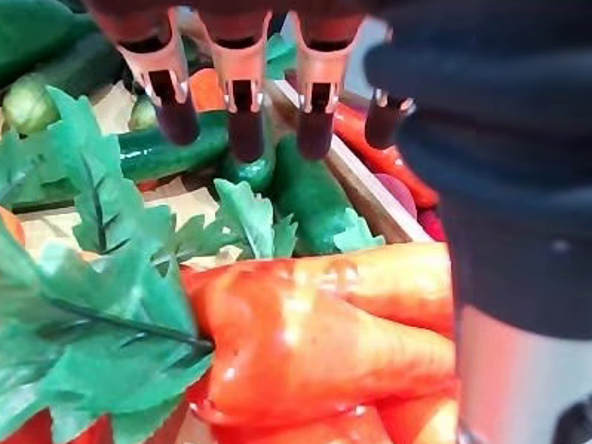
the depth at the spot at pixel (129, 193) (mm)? 185
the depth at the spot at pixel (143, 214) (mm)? 188
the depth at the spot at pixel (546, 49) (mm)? 50
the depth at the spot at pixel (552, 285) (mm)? 61
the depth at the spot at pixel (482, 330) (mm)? 71
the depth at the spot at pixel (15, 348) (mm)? 106
